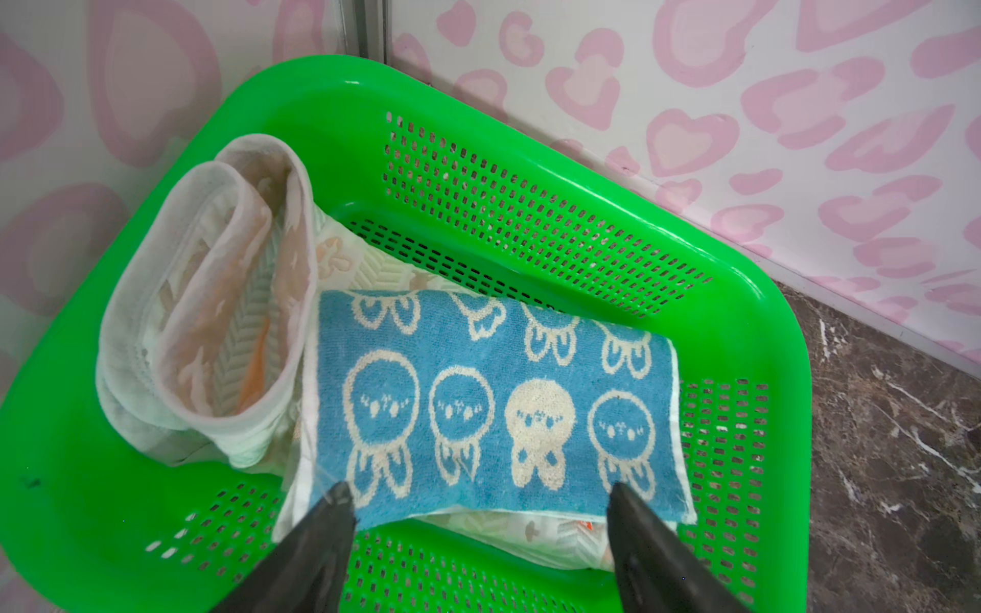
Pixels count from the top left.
side-to-side offset of the green basket located at (124, 533) from fingertips
[cm] Don't use digits.
fourteen centimetres to the left
What's the remaining forward stroke to the blue bunny towel located at (492, 403) (cm)? Don't use digits.
eleven centimetres
With 5 centimetres more along my pointing direction, would I still be short of the green basket located at (124, 533)? True or false?
false
How much should the hand move up or down, in its own frame, to line up with the green basket located at (124, 533) (cm)? Don't use digits.
five centimetres down
